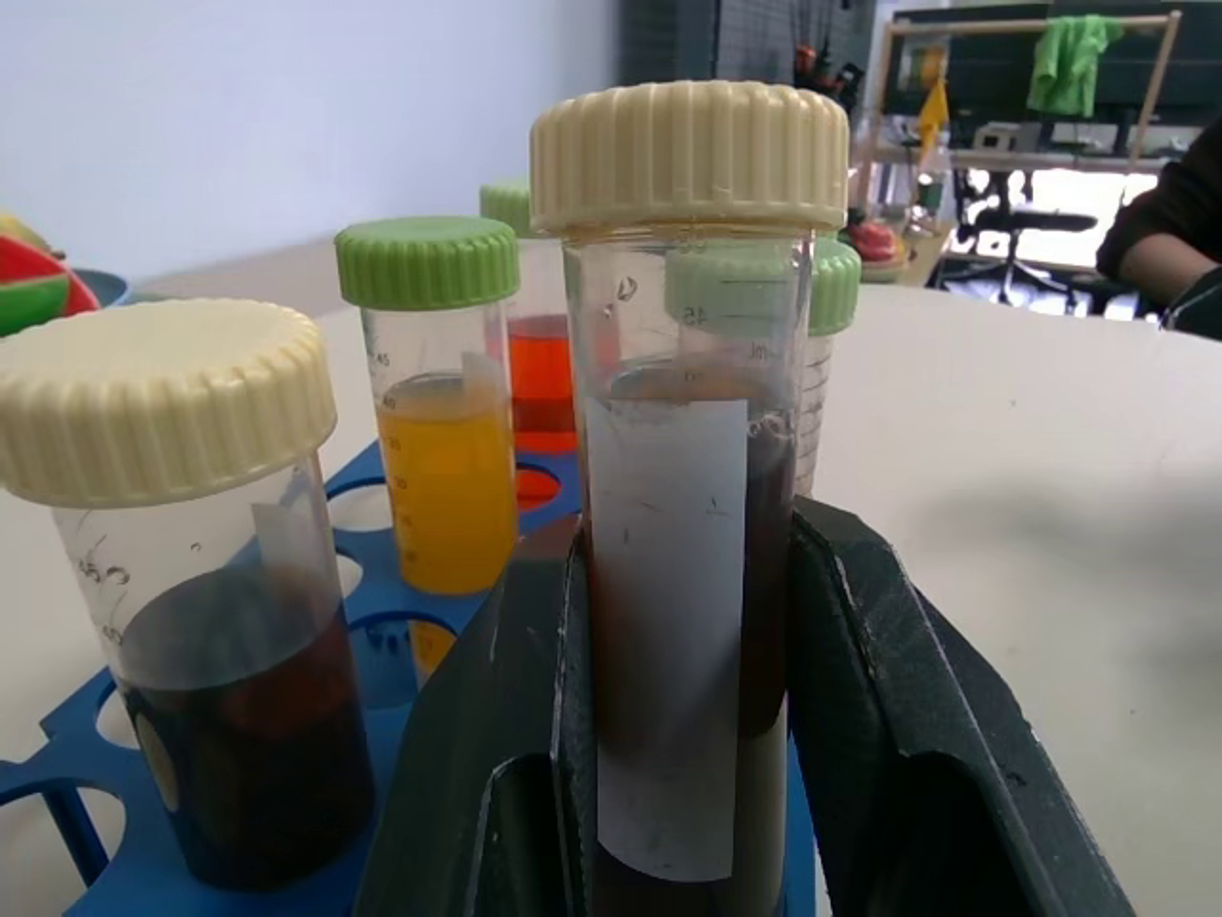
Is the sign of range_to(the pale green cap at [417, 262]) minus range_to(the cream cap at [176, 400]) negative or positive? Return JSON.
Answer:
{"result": "positive"}
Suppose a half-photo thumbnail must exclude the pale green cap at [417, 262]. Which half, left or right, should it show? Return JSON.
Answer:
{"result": "right"}
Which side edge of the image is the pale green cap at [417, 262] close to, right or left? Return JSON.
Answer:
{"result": "left"}
